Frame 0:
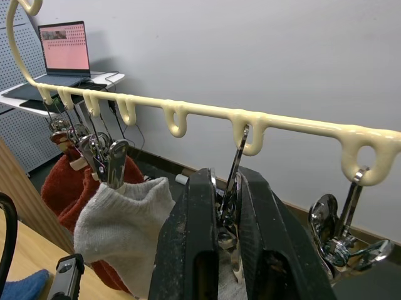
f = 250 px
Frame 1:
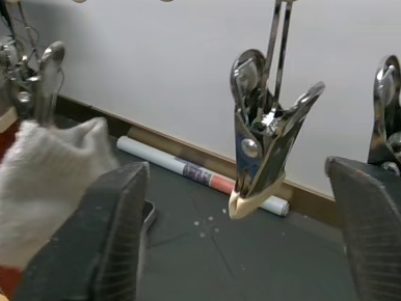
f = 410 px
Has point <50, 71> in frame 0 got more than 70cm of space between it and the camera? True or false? true
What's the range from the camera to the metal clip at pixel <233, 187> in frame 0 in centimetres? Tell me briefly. Looks like 9.1cm.
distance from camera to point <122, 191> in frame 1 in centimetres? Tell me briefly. 8.4cm or so.
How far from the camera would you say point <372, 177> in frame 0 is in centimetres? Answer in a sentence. The camera is 8.2cm from point <372, 177> in frame 0.
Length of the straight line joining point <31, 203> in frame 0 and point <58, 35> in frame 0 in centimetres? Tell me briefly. About 99.9cm.
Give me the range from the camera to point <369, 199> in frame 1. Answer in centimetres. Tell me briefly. Close to 8.3cm.
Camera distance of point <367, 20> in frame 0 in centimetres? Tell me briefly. Somewhere near 61.2cm.
